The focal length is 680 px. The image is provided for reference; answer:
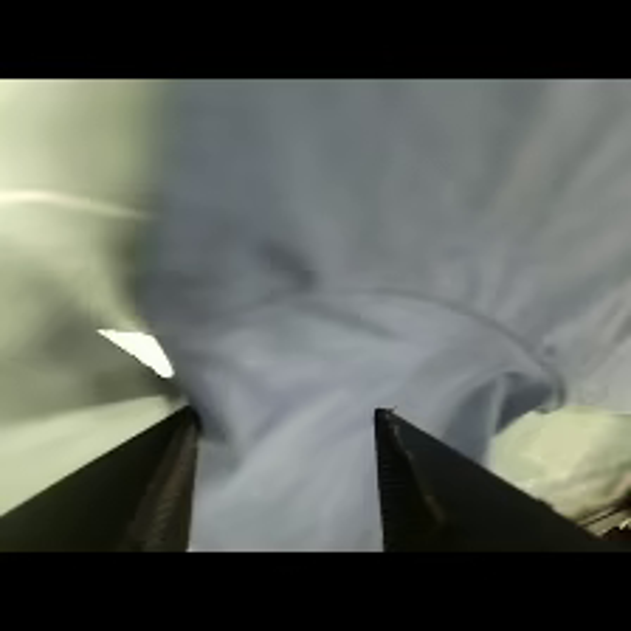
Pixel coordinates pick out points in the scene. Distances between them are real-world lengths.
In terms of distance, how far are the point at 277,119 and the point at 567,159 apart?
117 millimetres

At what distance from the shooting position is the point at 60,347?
0.140 meters

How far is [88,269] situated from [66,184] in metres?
0.019

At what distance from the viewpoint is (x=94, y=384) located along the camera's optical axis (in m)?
0.152

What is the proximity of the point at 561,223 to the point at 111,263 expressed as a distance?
0.166m

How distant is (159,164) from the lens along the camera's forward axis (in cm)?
12.8

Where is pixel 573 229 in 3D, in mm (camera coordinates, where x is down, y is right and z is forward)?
(-35, 100, 243)

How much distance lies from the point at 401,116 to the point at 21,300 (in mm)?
93

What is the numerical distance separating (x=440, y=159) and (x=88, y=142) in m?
0.095

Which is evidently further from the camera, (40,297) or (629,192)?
(629,192)

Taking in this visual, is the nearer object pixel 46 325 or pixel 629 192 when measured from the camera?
pixel 46 325

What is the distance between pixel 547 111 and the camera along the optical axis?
0.191 meters

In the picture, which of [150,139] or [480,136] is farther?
[480,136]

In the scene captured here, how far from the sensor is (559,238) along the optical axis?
0.242 metres

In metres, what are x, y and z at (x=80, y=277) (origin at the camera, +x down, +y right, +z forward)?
(-0.010, -0.042, 0.133)

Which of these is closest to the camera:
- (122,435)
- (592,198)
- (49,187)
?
(49,187)

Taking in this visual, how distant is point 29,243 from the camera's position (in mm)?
122

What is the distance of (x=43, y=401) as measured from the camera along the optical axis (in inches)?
5.75

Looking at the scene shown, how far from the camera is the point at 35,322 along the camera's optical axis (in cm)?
13.3

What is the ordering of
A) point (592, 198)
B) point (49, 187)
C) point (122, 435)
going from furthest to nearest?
point (592, 198) > point (122, 435) > point (49, 187)

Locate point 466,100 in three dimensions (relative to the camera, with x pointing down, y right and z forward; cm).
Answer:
(-5.6, 4.3, 16.7)

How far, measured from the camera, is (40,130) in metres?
0.111
